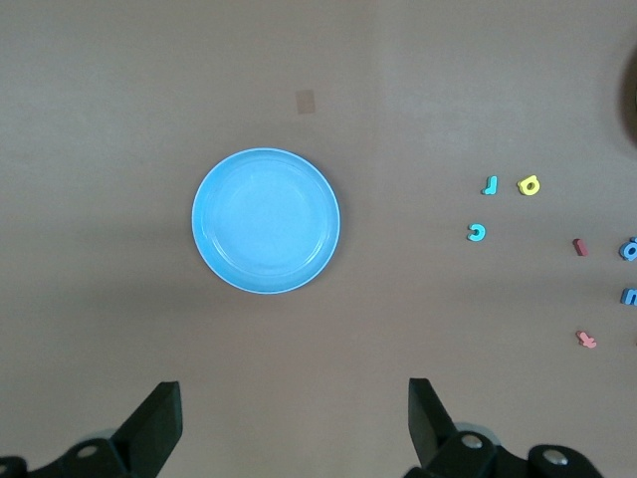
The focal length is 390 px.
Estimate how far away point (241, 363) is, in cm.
58.3
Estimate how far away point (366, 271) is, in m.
0.562
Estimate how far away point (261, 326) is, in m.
0.572
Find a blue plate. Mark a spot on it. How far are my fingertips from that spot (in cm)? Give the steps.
Where the fingertips would meet: pixel (297, 389), depth ~ 16.4 cm
Blue plate: pixel (266, 221), depth ~ 53.7 cm
Forward = object depth - fingertip depth = 53.7 - 16.4 = 37.3 cm
Right of the fingertips ~ -6.7 cm
Down from the fingertips ~ -9.2 cm
Straight-line distance = sqrt(forward**2 + right**2 + down**2) = sqrt(37.3**2 + (-6.7)**2 + (-9.2)**2) = 39.0 cm
